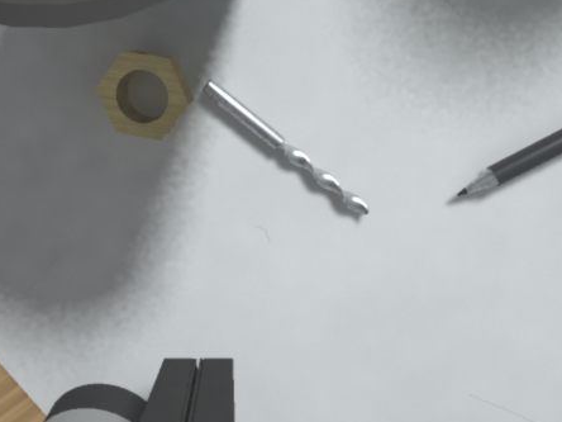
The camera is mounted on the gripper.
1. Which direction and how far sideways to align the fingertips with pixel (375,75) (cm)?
Right 5.8 centimeters.
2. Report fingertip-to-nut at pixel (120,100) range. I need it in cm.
9.7 centimeters.
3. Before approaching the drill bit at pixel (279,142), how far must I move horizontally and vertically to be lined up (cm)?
Right 2.6 centimeters and up 7.4 centimeters.
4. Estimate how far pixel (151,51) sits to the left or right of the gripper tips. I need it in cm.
Left 1.7 centimeters.
